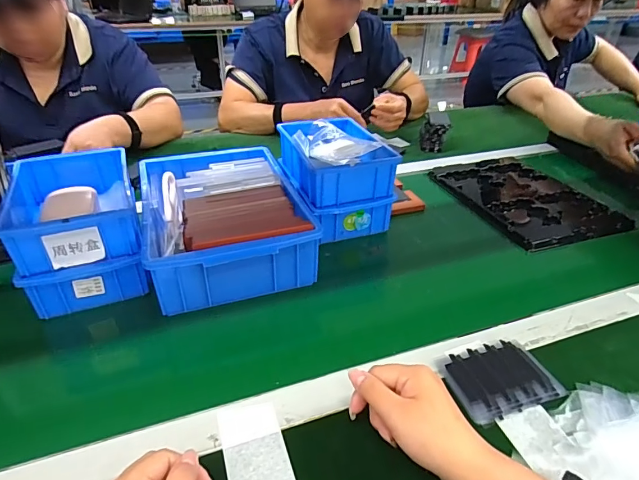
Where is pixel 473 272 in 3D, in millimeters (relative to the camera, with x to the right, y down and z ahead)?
(241, 51, 660)

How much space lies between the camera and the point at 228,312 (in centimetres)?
57.1

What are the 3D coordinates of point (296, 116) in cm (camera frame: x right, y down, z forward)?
(-5.1, -27.9, 95.4)

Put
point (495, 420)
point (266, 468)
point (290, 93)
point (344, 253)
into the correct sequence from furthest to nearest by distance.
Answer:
point (290, 93), point (344, 253), point (495, 420), point (266, 468)

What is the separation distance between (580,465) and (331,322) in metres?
0.339

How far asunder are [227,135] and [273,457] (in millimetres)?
776

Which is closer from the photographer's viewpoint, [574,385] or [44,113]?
[574,385]

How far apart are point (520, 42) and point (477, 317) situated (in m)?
0.821

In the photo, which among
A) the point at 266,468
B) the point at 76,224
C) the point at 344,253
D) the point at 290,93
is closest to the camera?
the point at 266,468

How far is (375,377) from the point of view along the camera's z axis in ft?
1.150

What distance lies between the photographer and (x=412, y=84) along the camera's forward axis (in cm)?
110.6

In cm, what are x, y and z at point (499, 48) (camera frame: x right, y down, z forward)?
(47.2, -50.2, 110.6)

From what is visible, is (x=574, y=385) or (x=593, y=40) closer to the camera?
(x=574, y=385)

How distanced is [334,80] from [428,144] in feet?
1.156

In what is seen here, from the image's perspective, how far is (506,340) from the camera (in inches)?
18.00

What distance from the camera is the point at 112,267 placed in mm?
489

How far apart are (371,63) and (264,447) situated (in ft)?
3.331

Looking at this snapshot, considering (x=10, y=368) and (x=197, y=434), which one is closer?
(x=197, y=434)

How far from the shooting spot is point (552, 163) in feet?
3.264

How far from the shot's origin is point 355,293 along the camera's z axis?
641 millimetres

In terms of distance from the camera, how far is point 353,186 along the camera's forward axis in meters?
0.589

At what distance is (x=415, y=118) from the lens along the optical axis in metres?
1.067

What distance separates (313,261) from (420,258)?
21.1cm
